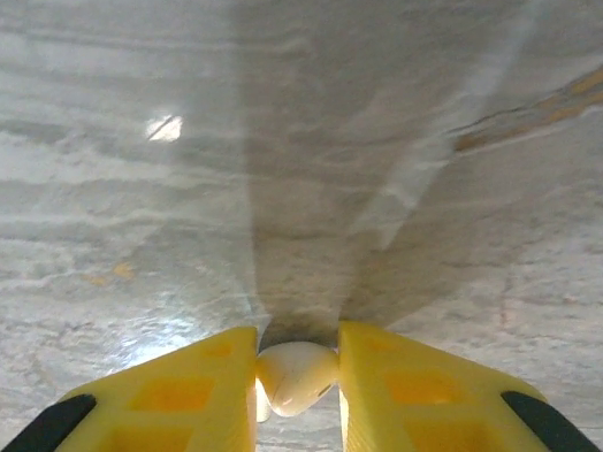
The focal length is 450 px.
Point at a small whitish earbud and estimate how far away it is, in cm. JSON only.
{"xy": [294, 376], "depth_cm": 8.8}
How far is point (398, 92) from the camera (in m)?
0.06
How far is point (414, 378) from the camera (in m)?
0.07
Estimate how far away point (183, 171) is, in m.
0.07
